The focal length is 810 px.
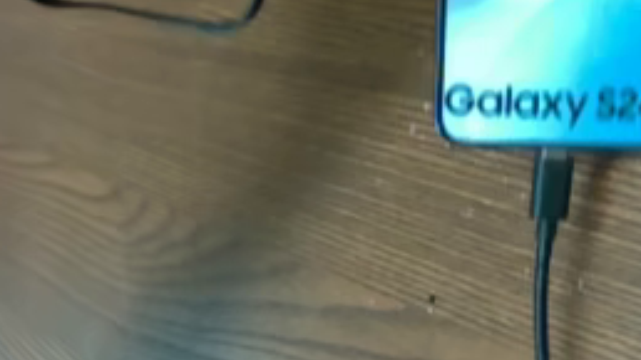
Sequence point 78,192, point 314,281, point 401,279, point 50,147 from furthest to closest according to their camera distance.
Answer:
point 50,147 > point 78,192 > point 314,281 > point 401,279

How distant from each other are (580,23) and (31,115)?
18.81 inches

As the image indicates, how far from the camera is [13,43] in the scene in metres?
0.649

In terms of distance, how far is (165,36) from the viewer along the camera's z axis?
480 millimetres

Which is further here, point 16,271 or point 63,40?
point 16,271

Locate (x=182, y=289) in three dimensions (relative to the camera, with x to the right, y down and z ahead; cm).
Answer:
(-7.3, 6.0, 44.9)

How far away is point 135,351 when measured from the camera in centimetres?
48.5

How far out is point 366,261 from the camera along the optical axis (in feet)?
1.121

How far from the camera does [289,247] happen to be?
38.1 centimetres

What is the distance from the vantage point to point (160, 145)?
0.476 metres

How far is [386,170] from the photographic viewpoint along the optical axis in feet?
1.105

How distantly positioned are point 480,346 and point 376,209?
77 mm

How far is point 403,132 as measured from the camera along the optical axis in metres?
0.331

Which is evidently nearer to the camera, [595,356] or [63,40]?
[595,356]

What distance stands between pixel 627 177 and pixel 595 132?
0.086ft

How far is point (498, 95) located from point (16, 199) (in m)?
0.482

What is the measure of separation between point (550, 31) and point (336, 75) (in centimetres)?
14.4

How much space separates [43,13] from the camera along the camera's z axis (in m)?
0.611

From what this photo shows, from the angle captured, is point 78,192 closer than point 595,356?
No

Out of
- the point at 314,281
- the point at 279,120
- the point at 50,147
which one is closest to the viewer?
the point at 314,281

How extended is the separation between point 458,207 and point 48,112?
1.249 feet

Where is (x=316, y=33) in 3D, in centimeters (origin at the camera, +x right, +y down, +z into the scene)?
(0.0, -6.6, 37.8)

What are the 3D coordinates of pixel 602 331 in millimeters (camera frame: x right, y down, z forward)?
(93, 50, 253)
